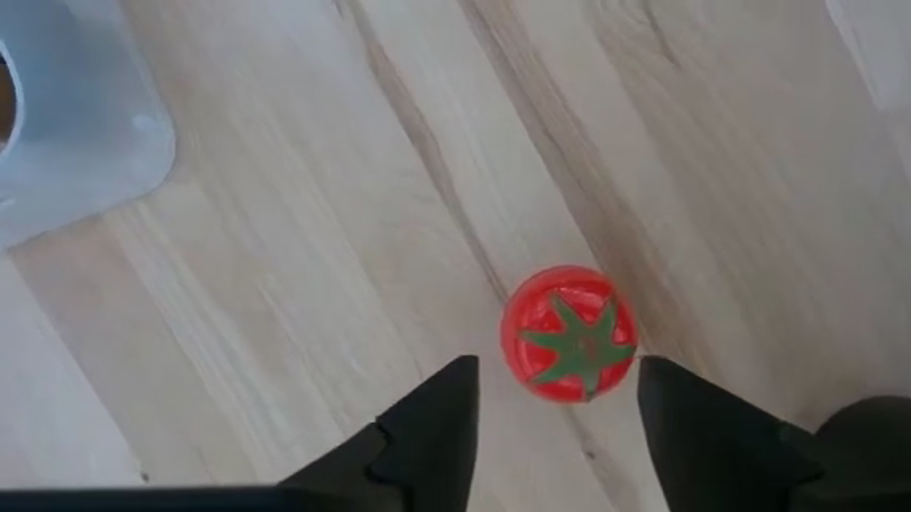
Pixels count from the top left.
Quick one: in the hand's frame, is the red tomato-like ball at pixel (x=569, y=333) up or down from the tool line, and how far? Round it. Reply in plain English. The up/down offset of the red tomato-like ball at pixel (x=569, y=333) from the tool axis, in the gripper frame, is 1 inch down.
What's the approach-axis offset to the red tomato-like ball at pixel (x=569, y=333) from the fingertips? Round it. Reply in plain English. In the pointing direction, the distance still to close between the jaws and the red tomato-like ball at pixel (x=569, y=333) is 3 inches.
